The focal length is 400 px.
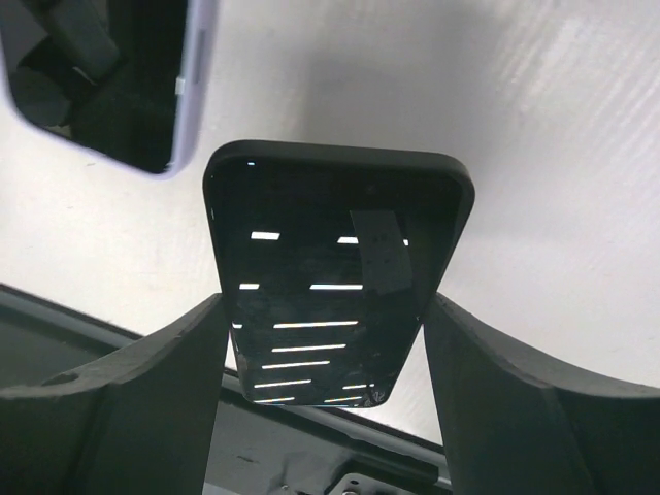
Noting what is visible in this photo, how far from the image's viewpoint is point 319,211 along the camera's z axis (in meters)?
0.11

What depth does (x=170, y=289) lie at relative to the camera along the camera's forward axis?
0.719 ft

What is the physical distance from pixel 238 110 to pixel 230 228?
6.2 centimetres

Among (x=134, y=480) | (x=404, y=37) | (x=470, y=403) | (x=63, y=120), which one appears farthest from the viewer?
(x=63, y=120)

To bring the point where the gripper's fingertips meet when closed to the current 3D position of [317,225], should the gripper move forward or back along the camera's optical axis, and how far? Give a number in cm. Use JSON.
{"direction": "back", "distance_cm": 3.7}

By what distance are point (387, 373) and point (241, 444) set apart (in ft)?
0.61

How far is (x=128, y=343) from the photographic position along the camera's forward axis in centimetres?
25.8

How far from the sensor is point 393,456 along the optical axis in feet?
0.93

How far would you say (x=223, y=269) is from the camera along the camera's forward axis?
124 mm

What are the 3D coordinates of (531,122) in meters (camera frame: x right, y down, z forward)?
(0.068, -0.044, 0.136)

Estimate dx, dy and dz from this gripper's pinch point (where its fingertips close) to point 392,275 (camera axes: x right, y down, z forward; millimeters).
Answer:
(21, -10, -23)

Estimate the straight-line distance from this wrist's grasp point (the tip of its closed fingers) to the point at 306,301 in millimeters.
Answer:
17

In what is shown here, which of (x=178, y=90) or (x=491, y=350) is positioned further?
(x=178, y=90)

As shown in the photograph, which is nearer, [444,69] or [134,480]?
[134,480]

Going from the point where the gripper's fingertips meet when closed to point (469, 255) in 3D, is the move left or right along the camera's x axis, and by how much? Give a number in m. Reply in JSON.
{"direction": "right", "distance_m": 0.060}

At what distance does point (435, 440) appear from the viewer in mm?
260

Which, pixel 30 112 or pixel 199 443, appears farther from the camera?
pixel 30 112

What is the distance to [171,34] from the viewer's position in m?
0.13

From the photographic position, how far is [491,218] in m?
0.16

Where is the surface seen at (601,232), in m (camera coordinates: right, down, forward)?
(0.105, -0.008, 0.155)

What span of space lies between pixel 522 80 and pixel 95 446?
14.7 centimetres

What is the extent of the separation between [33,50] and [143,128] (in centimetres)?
4.4

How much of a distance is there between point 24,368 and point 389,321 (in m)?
0.29

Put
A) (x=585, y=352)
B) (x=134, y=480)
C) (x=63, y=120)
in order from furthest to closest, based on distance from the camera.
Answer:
(x=585, y=352) → (x=63, y=120) → (x=134, y=480)

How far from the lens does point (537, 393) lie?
0.07 metres

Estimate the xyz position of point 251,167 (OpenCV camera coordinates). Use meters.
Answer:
(-0.020, -0.021, 0.100)

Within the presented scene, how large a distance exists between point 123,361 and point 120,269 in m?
0.15
